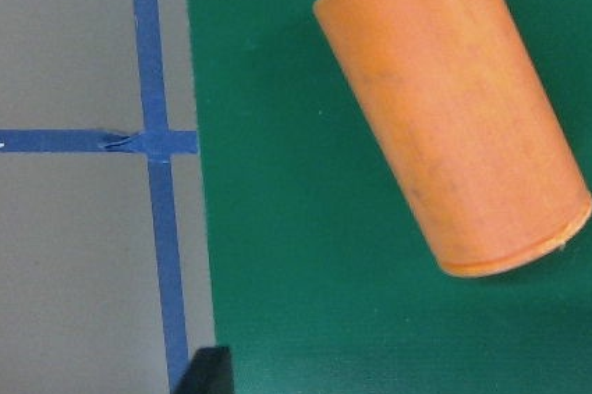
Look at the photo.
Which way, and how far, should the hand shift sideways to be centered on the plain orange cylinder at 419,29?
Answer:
left 2 mm
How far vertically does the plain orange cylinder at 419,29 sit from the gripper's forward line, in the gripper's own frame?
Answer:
up 82 mm
